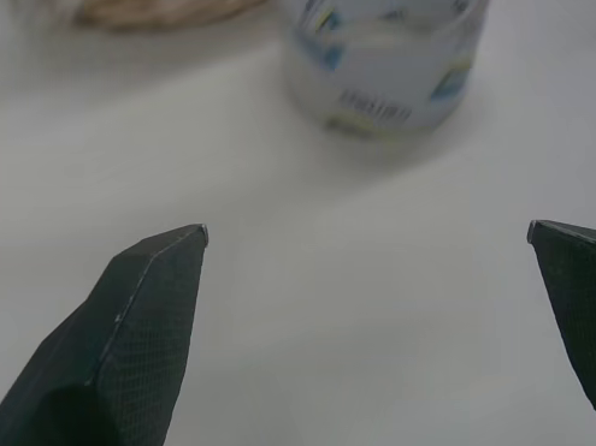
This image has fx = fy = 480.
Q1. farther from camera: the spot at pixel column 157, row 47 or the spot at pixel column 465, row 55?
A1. the spot at pixel column 157, row 47

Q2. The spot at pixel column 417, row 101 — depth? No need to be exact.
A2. 182 mm

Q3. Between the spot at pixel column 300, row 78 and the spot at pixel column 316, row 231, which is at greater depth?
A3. the spot at pixel column 300, row 78

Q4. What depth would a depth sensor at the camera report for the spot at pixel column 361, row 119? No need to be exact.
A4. 187 mm

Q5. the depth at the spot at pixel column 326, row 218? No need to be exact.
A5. 167 mm

